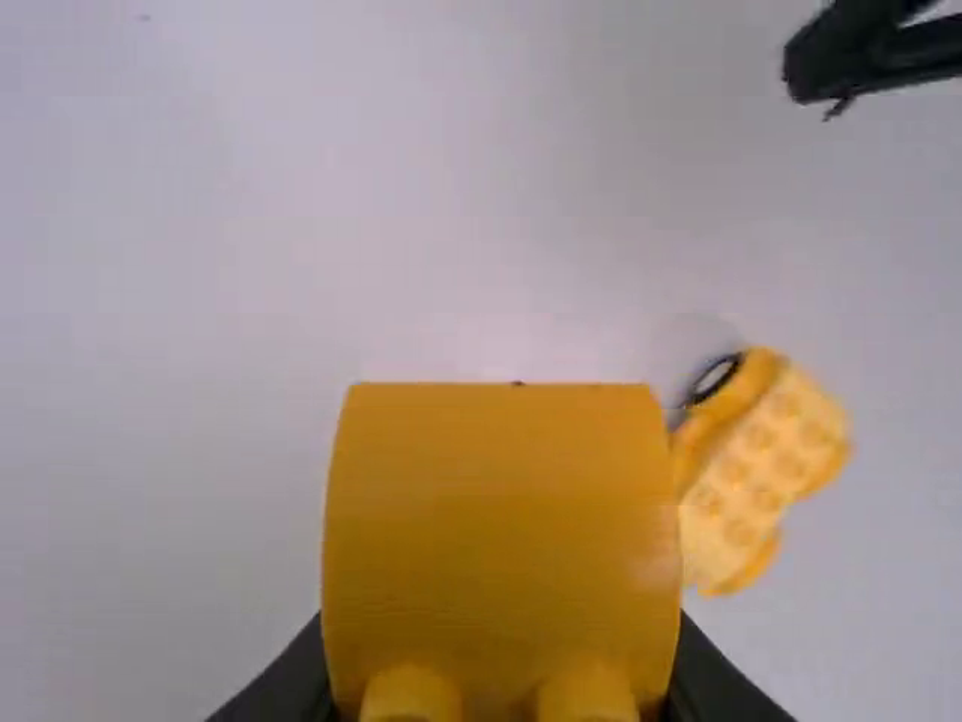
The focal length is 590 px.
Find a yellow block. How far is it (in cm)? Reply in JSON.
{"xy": [502, 564], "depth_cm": 6.4}
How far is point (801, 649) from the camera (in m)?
0.25
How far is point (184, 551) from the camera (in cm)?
22.7
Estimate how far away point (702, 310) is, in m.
0.26
